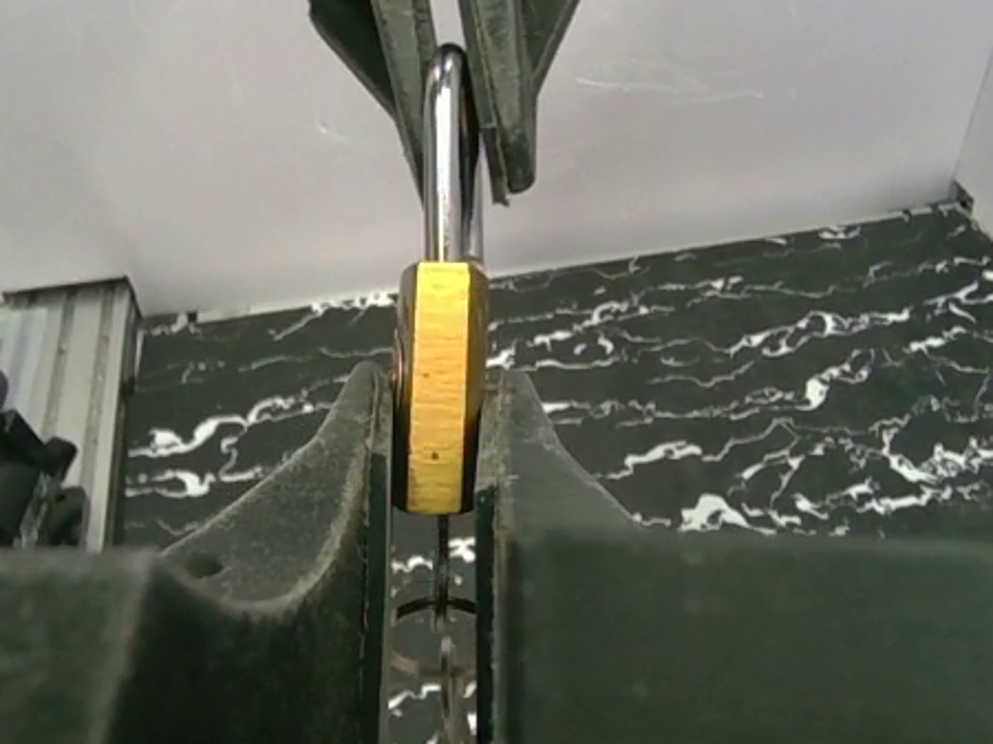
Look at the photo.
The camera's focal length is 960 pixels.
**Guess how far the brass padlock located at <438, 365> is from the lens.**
~4.8 inches

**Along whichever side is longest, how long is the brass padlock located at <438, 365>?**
~2.5 inches

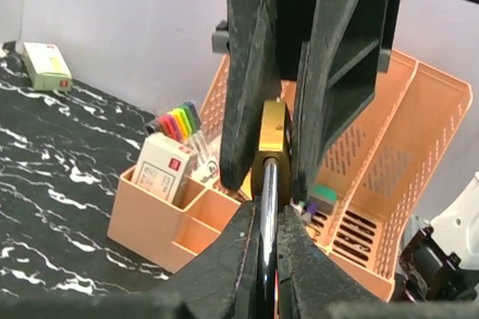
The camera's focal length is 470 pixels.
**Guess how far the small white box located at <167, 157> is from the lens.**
~20.6 inches

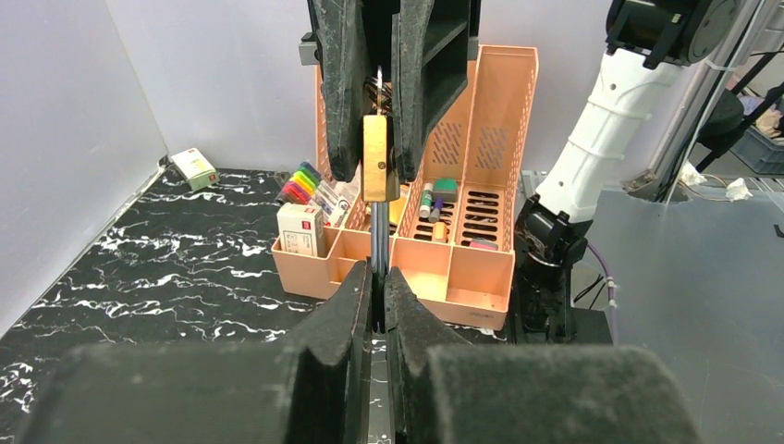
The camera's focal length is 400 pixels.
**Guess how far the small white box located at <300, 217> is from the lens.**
~21.2 inches

